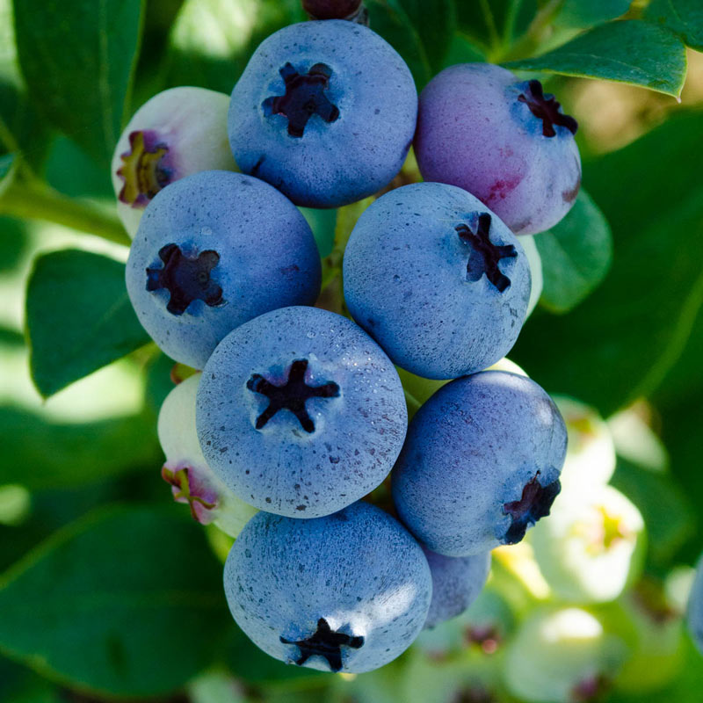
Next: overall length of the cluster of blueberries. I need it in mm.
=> 52 mm
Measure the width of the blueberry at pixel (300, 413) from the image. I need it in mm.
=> 16 mm
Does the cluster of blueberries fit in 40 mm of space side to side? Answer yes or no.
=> yes
